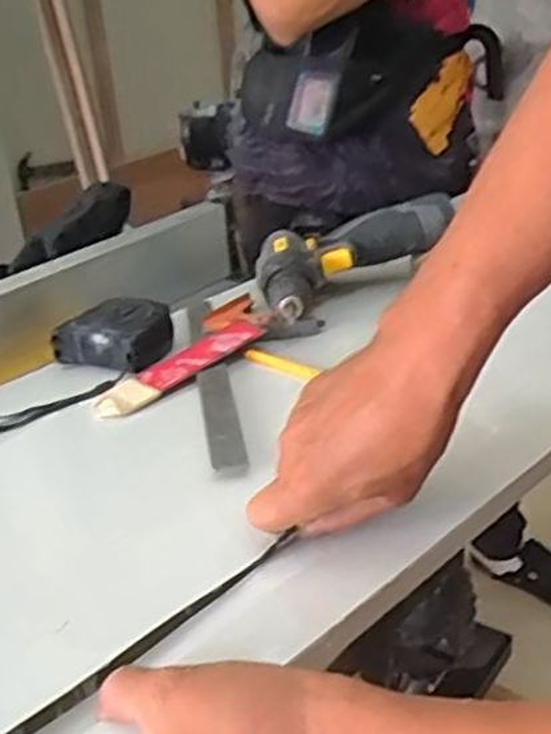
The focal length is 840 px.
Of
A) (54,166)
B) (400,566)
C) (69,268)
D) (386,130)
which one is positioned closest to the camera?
(400,566)

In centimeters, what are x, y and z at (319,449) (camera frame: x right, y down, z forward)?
(2.3, 4.3, 42.9)

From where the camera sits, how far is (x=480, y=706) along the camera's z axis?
11.71 inches

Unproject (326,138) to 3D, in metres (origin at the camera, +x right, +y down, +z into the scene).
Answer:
(0.058, -0.263, 1.003)

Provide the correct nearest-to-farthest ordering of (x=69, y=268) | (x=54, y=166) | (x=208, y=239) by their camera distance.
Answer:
(x=69, y=268)
(x=208, y=239)
(x=54, y=166)

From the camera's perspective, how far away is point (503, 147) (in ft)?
1.287

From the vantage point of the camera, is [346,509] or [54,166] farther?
[54,166]

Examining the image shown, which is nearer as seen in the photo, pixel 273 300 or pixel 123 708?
pixel 123 708

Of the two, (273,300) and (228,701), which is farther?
(273,300)

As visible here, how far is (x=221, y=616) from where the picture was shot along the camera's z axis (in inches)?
16.78

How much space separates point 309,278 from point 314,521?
1.186ft

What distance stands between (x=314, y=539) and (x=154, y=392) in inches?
8.70

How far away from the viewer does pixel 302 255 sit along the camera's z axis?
0.782 metres

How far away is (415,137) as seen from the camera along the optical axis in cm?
105.2

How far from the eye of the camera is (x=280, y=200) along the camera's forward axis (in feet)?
3.432

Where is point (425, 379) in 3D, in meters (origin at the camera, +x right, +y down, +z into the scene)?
(0.072, 0.007, 0.408)

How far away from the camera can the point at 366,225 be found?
79.7cm

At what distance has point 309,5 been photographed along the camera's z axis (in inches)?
34.56

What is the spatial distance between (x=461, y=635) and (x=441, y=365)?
467mm

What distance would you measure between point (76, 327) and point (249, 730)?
0.432 m

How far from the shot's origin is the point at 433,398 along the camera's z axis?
40.8cm

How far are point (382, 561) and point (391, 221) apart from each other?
42.2cm

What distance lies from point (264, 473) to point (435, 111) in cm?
69.3
